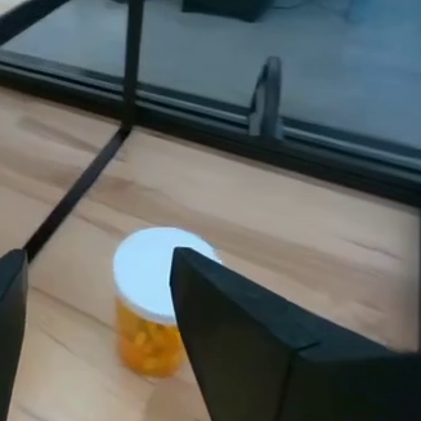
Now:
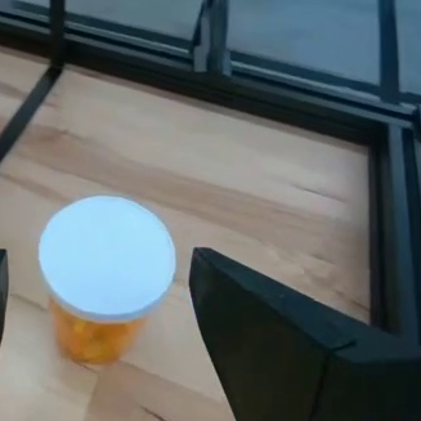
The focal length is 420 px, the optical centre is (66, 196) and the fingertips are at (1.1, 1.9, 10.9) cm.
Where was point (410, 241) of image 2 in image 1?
out of view
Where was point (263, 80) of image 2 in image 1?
[312, 144]
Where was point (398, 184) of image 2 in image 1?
out of view
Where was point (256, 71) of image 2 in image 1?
[307, 136]
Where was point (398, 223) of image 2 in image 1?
out of view
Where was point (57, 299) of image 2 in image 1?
[121, 316]
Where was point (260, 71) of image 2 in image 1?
[311, 136]
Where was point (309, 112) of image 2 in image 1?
[361, 175]
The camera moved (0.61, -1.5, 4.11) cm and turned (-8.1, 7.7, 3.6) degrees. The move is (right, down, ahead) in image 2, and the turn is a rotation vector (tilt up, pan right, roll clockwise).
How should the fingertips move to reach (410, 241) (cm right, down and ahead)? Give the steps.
In image 1: out of view, so can't triangulate
Depth: about 20.4 cm
Right of the camera: about 16.9 cm
Down from the camera: about 2.2 cm
Offset = (right, down, depth) - fingertips = (16.9, 2.2, 20.4) - (1.1, 1.9, 10.9) = (15.8, 0.3, 9.5) cm
Between the fingers? no
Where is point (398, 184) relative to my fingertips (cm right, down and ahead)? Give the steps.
In image 1: out of view, so can't triangulate
Depth: about 22.1 cm
Right of the camera: about 17.7 cm
Down from the camera: about -0.6 cm
Offset = (right, down, depth) - fingertips = (17.7, -0.6, 22.1) - (1.1, 1.9, 10.9) = (16.6, -2.5, 11.2) cm
Between the fingers? no
